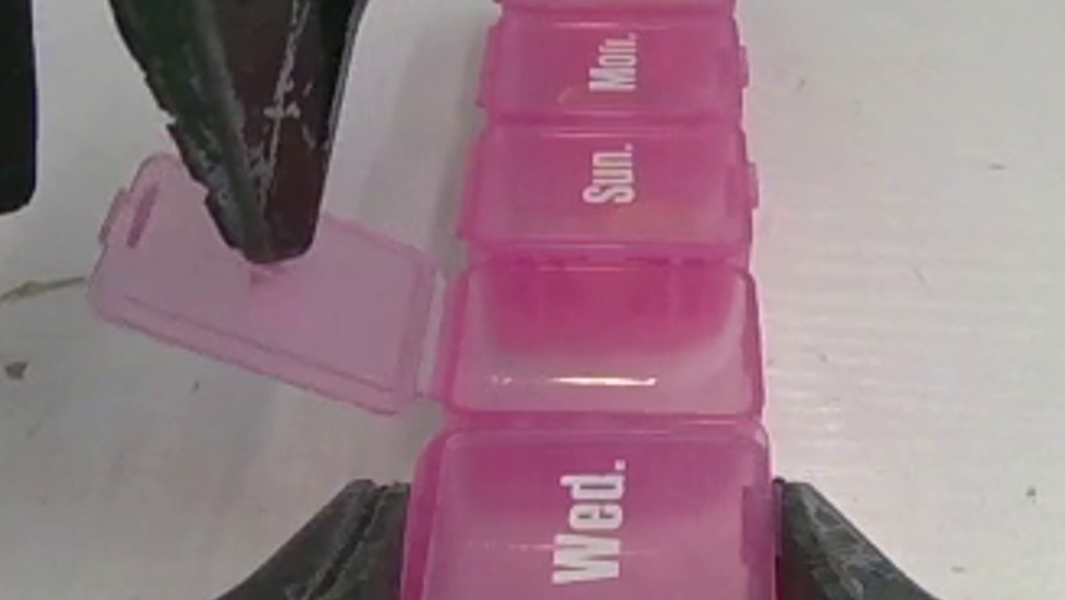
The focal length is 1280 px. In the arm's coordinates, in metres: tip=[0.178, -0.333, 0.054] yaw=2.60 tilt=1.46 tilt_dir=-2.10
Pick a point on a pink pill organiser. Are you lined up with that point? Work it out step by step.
Pink pill organiser: pixel (587, 529)
Going straight down, the gripper lands at: (594, 516)
Gap right in the image ≈ 0.000 m
Gap up in the image ≈ -0.008 m
Image right, in the arm's axes = (cos(yaw), sin(yaw)) = (cos(2.60), sin(2.60)) = (-0.857, 0.516)
Image up, in the arm's axes = (-sin(yaw), cos(yaw)) = (-0.516, -0.857)
Move = gap right * image right + gap up * image up = 0.000 * (-0.857, 0.516) + (-0.008) * (-0.516, -0.857) = (0.004, 0.007) m
Goal = tip + move = (0.178, -0.333) + (0.004, 0.007) = (0.182, -0.326) m
Length of the move = sqrt(0.004^2 + 0.007^2) = 0.008 m
Lined up (within 0.02 m)? 0.008 < 0.02, so yes
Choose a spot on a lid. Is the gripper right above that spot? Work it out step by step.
Lid: pixel (337, 317)
Going straight down, the gripper lands at: (594, 516)
Gap right in the image ≈ -0.030 m
Gap up in the image ≈ 0.021 m
Image right, in the arm's axes = (cos(yaw), sin(yaw)) = (cos(2.60), sin(2.60)) = (-0.857, 0.516)
Image up, in the arm's axes = (-sin(yaw), cos(yaw)) = (-0.516, -0.857)
Move = gap right * image right + gap up * image up = -0.030 * (-0.857, 0.516) + 0.021 * (-0.516, -0.857) = (0.015, -0.033) m
Goal = tip + move = (0.178, -0.333) + (0.015, -0.033) = (0.193, -0.366) m
Length of the move = sqrt(0.015^2 + (-0.033)^2) = 0.036 m
Lined up (within 0.02 m)? 0.036 >= 0.02, so no
